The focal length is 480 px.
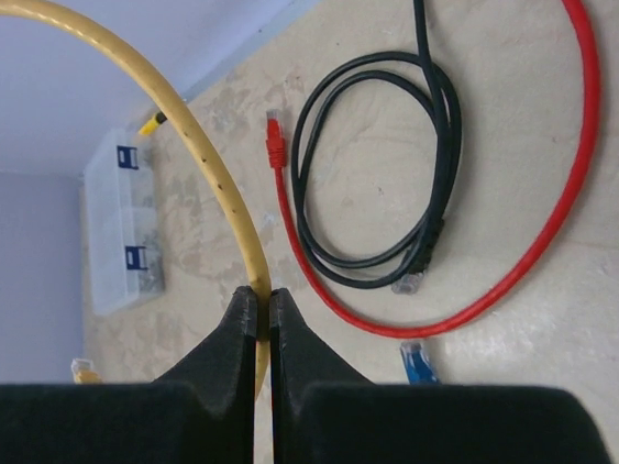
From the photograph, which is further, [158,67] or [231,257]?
[158,67]

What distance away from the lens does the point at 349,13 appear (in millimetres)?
310

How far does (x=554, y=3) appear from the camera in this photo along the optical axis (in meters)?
0.215

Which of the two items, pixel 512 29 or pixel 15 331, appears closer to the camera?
pixel 512 29

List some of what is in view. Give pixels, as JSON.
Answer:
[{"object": "yellow cable", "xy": [124, 59]}]

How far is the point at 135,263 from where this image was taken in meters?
0.498

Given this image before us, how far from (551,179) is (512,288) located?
5.1 centimetres

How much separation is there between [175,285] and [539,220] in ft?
1.234

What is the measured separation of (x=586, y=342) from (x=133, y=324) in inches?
20.59

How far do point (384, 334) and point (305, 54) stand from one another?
20.2 cm

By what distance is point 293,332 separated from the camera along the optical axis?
0.337 ft

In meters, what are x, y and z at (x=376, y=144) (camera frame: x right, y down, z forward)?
(0.039, -0.052, 0.290)

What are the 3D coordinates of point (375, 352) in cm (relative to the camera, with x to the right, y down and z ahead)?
(3.9, 7.2, 28.6)

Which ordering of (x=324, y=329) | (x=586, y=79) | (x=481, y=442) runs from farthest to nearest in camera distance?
1. (x=324, y=329)
2. (x=586, y=79)
3. (x=481, y=442)

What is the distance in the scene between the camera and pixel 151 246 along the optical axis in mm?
516

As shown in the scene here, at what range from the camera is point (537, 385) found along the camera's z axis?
0.704 feet

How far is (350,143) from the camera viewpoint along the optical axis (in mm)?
306

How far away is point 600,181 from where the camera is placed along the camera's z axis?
20.0 cm
